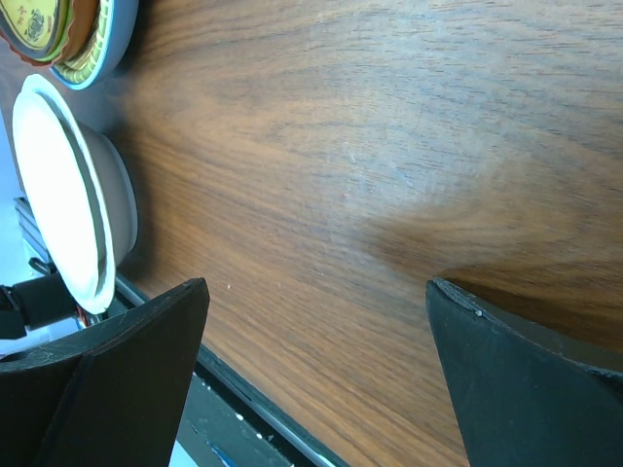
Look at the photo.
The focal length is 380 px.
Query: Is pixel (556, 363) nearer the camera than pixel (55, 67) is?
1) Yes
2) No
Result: 1
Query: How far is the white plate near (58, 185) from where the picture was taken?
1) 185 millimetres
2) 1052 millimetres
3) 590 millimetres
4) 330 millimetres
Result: 4
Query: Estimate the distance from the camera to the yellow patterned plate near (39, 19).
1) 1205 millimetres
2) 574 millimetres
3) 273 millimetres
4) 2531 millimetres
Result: 3
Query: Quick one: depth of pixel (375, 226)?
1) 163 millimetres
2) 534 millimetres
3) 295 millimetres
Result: 1
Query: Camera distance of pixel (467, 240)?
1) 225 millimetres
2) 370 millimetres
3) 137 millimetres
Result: 3
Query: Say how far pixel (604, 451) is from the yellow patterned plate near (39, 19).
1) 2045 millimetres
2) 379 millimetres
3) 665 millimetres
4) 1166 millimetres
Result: 2
